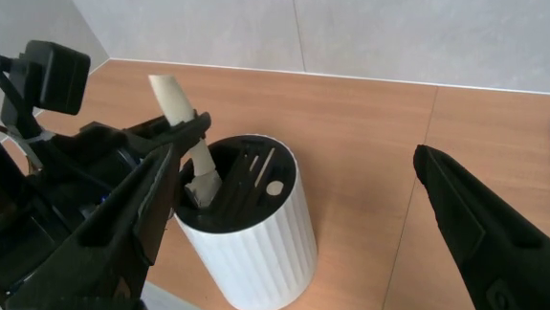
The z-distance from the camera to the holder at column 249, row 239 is 32.4 centimetres.
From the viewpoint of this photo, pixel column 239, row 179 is 35.6 centimetres away.
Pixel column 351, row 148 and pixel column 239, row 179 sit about 33.8 centimetres from each other.
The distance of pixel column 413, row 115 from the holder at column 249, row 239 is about 46.7 centimetres.
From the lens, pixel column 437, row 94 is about 63.3 centimetres away.
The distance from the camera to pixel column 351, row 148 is 62.9 centimetres.
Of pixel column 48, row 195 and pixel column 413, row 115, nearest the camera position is pixel column 48, row 195.
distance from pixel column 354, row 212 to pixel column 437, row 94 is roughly 31.4 centimetres
